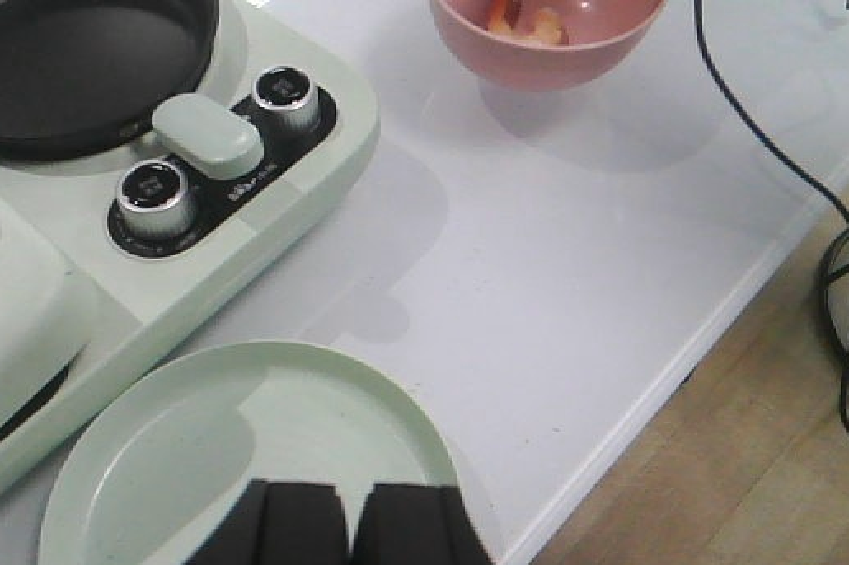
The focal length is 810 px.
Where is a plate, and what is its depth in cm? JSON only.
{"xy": [276, 410], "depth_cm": 39.1}
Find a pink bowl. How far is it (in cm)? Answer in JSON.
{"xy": [539, 61], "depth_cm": 41.4}
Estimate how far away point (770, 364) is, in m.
1.32
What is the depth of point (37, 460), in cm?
35.7
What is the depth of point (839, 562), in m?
1.16
